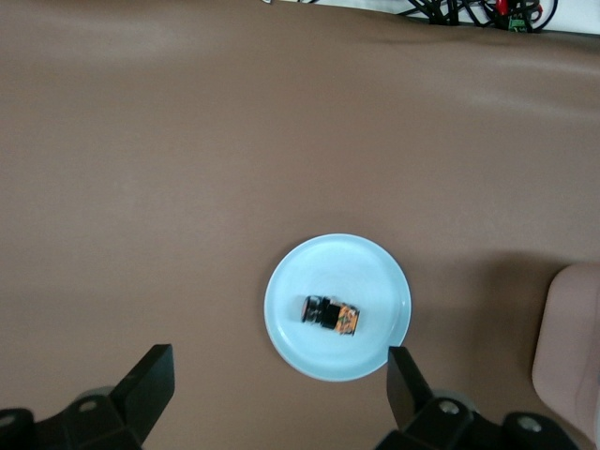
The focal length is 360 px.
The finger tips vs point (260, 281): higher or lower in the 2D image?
The finger tips are lower in the 2D image.
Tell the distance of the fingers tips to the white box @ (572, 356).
Around 15.7 inches to the white box @ (572, 356).
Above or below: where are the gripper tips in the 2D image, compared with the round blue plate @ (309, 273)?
The gripper tips appear below the round blue plate @ (309, 273) in the 2D image.
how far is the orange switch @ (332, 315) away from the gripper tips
approx 11.4 inches
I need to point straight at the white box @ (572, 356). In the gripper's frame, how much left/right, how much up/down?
Move 12.2 inches to the right and 4.0 inches down.
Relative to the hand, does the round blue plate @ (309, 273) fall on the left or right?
I'd say right.
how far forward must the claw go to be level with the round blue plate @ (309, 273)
Roughly 12.2 inches.
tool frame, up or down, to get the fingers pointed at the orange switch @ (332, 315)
It's down.
